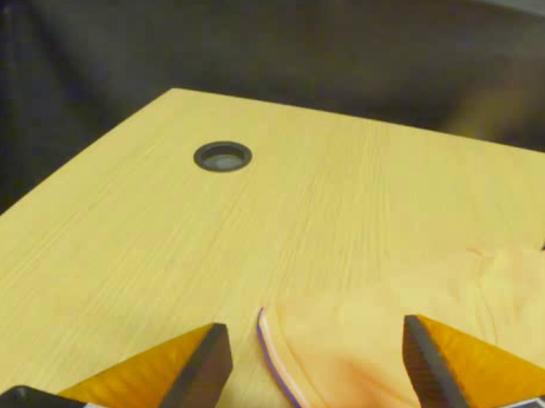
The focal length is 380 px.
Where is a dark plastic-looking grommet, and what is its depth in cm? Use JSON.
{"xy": [222, 155], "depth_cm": 38.4}
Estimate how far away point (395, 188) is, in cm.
35.9
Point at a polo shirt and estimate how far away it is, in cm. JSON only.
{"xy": [504, 310], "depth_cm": 22.5}
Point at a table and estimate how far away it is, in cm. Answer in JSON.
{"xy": [125, 254], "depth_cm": 24.3}
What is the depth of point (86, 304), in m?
0.194
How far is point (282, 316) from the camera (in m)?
0.214
